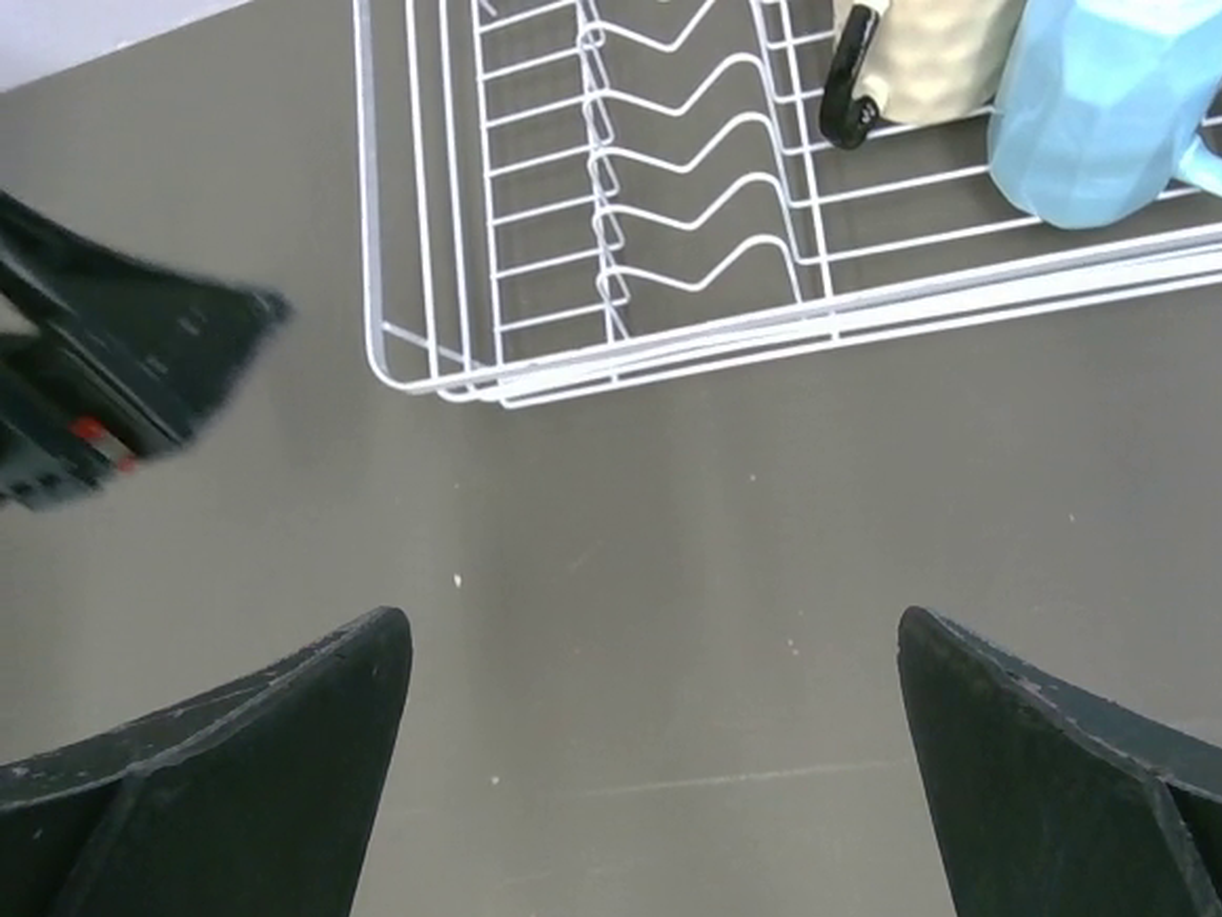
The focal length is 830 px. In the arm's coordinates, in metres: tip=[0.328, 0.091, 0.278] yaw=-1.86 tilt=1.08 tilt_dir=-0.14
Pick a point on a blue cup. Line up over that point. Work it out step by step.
Blue cup: at (1105, 108)
Spot straight below the gripper: (796, 651)
Gap right in the picture ~ 0.127 m
Gap up in the picture ~ 0.190 m
Picture right, in the arm's axes = (cos(yaw), sin(yaw)) = (cos(-1.86), sin(-1.86)) = (-0.285, -0.958)
Picture up, in the arm's axes = (-sin(yaw), cos(yaw)) = (0.958, -0.285)
Move = gap right * picture right + gap up * picture up = 0.127 * (-0.285, -0.958) + 0.190 * (0.958, -0.285) = (0.146, -0.176) m
Target = tip + move = (0.328, 0.091) + (0.146, -0.176) = (0.474, -0.085) m
Length of the move = sqrt(0.146**2 + (-0.176)**2) = 0.229 m
Lined up to begin with (within 0.02 m)? 0.229 >= 0.02, so no
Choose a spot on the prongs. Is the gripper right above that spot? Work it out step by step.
Prongs: at (674, 171)
Spot straight below the gripper: (796, 651)
Gap right in the picture ~ -0.058 m
Gap up in the picture ~ 0.255 m
Picture right, in the arm's axes = (cos(yaw), sin(yaw)) = (cos(-1.86), sin(-1.86)) = (-0.285, -0.958)
Picture up, in the arm's axes = (-sin(yaw), cos(yaw)) = (0.958, -0.285)
Move = gap right * picture right + gap up * picture up = -0.058 * (-0.285, -0.958) + 0.255 * (0.958, -0.285) = (0.261, -0.017) m
Target = tip + move = (0.328, 0.091) + (0.261, -0.017) = (0.589, 0.074) m
Length of the move = sqrt(0.261**2 + (-0.017)**2) = 0.262 m
Lined up (within 0.02 m)? 0.262 >= 0.02, so no
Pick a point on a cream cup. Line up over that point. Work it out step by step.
Cream cup: at (926, 51)
Spot straight below the gripper: (796, 651)
Gap right in the picture ~ 0.069 m
Gap up in the picture ~ 0.249 m
Picture right, in the arm's axes = (cos(yaw), sin(yaw)) = (cos(-1.86), sin(-1.86)) = (-0.285, -0.958)
Picture up, in the arm's axes = (-sin(yaw), cos(yaw)) = (0.958, -0.285)
Move = gap right * picture right + gap up * picture up = 0.069 * (-0.285, -0.958) + 0.249 * (0.958, -0.285) = (0.219, -0.137) m
Target = tip + move = (0.328, 0.091) + (0.219, -0.137) = (0.547, -0.046) m
Length of the move = sqrt(0.219**2 + (-0.137)**2) = 0.258 m
Lined up to begin with (within 0.02 m)? 0.258 >= 0.02, so no
